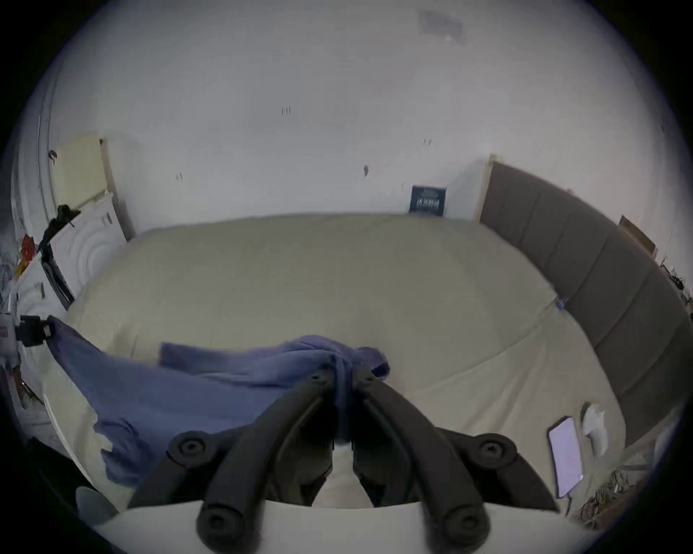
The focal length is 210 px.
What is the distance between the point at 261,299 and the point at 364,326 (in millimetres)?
254

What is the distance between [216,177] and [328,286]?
2.744ft

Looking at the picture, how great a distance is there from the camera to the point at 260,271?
0.567 meters

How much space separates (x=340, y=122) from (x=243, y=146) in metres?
0.444

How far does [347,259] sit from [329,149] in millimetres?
520

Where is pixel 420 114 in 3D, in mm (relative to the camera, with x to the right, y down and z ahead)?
(317, -699, 664)

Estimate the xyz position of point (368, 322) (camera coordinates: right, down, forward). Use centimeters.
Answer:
(4.5, 9.3, 42.0)

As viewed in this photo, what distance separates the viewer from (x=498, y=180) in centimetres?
64.8

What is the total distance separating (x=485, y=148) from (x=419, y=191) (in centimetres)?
43.6

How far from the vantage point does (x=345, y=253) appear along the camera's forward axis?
2.121 ft

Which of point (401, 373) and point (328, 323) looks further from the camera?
point (328, 323)

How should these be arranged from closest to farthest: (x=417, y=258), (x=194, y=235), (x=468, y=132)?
(x=417, y=258)
(x=468, y=132)
(x=194, y=235)

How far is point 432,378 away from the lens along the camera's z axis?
12.23 inches

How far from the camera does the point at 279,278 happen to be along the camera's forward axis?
0.538 m

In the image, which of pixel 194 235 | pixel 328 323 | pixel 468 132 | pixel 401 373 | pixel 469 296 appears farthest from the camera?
pixel 194 235

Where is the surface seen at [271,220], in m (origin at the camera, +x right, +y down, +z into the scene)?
(-0.349, -0.265, 0.893)

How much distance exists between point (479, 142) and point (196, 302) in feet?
4.222

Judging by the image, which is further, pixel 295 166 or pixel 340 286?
pixel 295 166

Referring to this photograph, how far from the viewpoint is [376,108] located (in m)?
0.659

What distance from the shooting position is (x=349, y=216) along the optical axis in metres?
0.913

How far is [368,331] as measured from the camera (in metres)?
0.401

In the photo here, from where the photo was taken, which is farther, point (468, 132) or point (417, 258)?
point (468, 132)

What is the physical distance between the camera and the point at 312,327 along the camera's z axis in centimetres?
40.8
